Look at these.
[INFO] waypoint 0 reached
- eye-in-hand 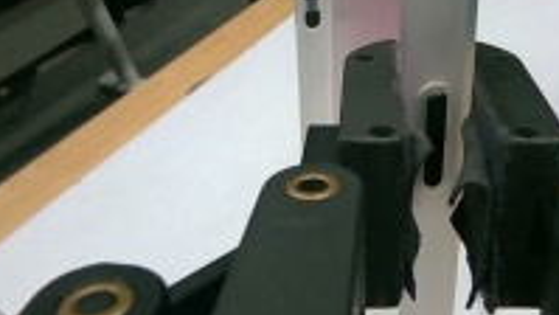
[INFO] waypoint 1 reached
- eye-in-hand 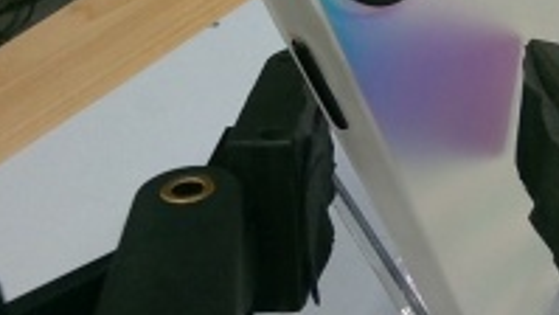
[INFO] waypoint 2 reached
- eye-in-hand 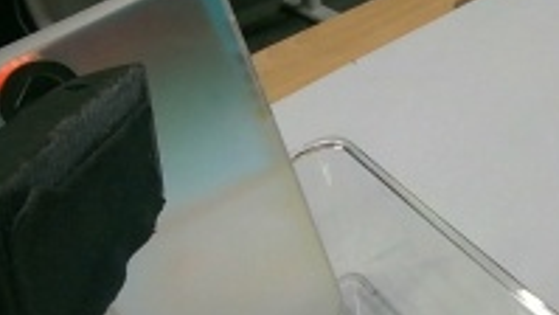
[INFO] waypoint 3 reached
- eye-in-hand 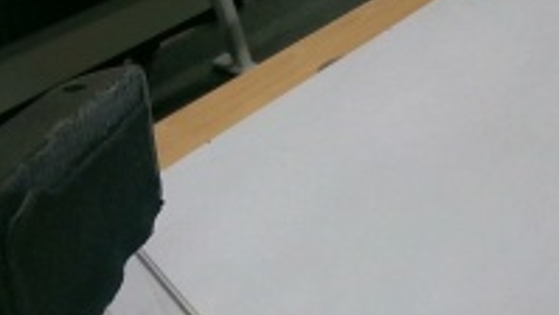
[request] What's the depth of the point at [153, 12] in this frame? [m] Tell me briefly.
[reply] It's 1.82m away.
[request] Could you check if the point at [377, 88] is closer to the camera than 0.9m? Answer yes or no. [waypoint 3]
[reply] yes
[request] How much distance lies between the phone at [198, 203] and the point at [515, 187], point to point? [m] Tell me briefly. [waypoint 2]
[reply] They're about 0.17m apart.
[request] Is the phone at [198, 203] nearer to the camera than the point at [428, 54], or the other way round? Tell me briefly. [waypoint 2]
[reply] The phone at [198, 203] is in front.
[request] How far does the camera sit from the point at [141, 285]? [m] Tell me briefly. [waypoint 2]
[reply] 0.19m or so.
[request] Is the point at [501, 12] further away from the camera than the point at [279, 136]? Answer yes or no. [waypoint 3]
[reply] yes
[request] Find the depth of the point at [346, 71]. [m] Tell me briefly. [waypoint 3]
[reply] 0.49m.
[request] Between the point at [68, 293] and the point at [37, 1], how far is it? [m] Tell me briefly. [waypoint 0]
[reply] About 1.88m apart.
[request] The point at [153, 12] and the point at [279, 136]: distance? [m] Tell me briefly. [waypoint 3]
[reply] ~1.49m
